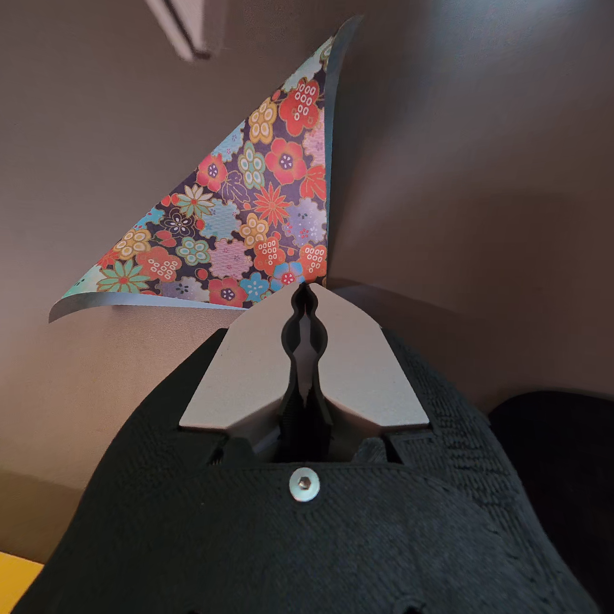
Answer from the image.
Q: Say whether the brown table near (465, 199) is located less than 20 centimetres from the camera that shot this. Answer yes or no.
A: yes
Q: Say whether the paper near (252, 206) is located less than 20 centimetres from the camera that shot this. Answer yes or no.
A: yes
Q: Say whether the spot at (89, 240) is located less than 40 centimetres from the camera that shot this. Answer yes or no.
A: yes
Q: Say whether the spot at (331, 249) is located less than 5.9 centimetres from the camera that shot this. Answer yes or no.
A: no
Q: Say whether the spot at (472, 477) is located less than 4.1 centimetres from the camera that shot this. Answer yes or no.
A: no
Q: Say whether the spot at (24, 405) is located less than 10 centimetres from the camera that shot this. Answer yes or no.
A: no
